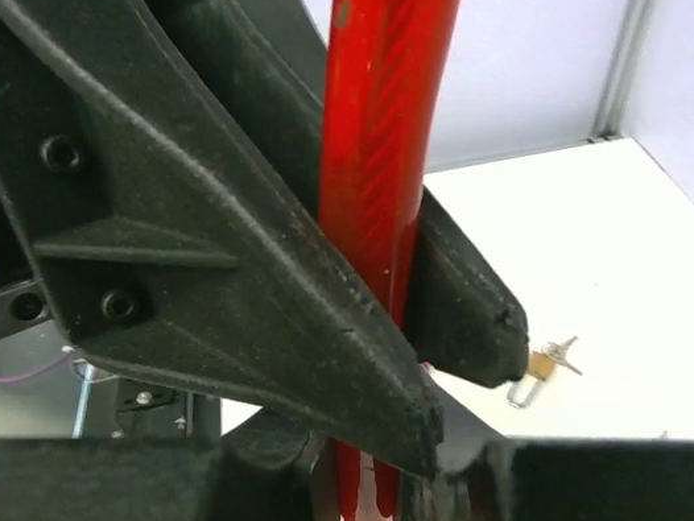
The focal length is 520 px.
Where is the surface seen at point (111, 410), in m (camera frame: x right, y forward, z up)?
(-0.279, 0.614, -0.179)

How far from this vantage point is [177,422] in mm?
596

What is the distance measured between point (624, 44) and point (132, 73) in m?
0.91

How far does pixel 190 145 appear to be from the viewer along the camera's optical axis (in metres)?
0.07

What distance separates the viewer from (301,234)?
66mm

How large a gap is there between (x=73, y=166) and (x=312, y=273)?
0.04 metres

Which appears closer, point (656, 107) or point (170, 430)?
point (170, 430)

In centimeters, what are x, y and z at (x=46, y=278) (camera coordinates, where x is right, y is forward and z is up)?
(-5.0, 8.7, -0.3)

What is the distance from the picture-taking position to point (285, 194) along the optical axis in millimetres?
69

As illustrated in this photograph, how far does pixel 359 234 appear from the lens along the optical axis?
7.3 cm

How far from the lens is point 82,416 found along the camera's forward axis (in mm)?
615

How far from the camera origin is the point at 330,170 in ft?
0.23

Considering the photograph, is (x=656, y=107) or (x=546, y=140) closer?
(x=656, y=107)

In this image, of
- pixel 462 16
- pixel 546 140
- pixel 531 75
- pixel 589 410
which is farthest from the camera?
pixel 546 140

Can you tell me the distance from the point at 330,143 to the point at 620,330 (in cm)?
64.5

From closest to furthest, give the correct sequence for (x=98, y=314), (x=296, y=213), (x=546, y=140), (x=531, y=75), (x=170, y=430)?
1. (x=296, y=213)
2. (x=98, y=314)
3. (x=170, y=430)
4. (x=531, y=75)
5. (x=546, y=140)

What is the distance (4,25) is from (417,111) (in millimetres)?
59

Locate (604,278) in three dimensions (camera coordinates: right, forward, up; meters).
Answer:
(0.342, 0.666, -0.024)

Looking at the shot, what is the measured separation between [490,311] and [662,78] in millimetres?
866

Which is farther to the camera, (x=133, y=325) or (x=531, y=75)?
(x=531, y=75)

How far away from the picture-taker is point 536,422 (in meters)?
0.55

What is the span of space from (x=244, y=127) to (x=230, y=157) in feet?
0.08

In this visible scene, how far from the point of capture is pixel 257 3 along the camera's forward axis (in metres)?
0.09
